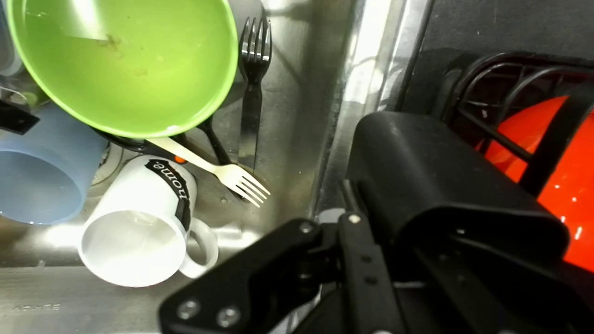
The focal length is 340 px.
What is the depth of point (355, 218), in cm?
12.6
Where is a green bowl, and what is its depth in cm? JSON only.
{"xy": [131, 59], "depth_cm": 28.6}
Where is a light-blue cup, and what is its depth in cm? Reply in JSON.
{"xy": [50, 158], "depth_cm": 28.4}
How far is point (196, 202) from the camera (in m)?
0.401
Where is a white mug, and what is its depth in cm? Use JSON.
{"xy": [141, 223], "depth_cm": 30.2}
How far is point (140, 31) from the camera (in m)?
0.277
